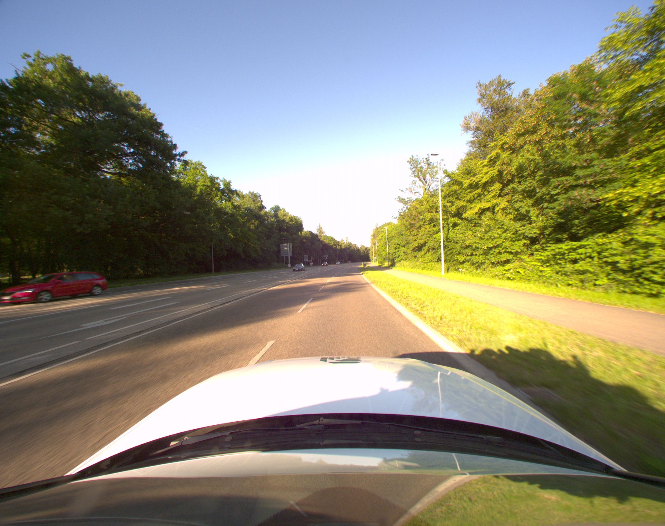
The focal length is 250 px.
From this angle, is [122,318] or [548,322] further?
[122,318]

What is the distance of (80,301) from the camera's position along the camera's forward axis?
12.4 m

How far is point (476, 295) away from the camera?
1056 centimetres

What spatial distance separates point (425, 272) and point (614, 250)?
17408 mm

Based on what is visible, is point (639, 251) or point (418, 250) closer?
point (639, 251)

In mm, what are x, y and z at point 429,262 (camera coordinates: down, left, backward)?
(57, -10918, -29578)

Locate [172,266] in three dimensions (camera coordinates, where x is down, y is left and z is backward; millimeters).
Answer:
(671, 22590, -34022)

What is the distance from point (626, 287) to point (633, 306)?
1.72 meters

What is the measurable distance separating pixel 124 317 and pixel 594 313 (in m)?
13.3

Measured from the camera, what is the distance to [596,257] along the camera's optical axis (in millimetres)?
10254

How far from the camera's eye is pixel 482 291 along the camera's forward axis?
11334 millimetres

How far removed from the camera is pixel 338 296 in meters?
11.5

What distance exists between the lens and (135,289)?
18.8 m

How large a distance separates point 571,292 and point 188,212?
27518 mm

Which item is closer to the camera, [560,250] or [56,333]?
[56,333]

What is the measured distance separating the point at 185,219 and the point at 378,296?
63.4 ft

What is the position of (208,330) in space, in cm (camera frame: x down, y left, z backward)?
(162, 308, -596)

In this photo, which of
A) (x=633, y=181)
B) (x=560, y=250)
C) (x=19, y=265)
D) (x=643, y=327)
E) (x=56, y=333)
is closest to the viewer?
(x=643, y=327)

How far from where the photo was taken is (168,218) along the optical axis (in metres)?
22.9

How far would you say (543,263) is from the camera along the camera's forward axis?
42.4ft

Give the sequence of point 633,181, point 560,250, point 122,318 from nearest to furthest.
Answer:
point 122,318 → point 633,181 → point 560,250

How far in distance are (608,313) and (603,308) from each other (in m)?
0.66

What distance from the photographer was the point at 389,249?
2108 inches
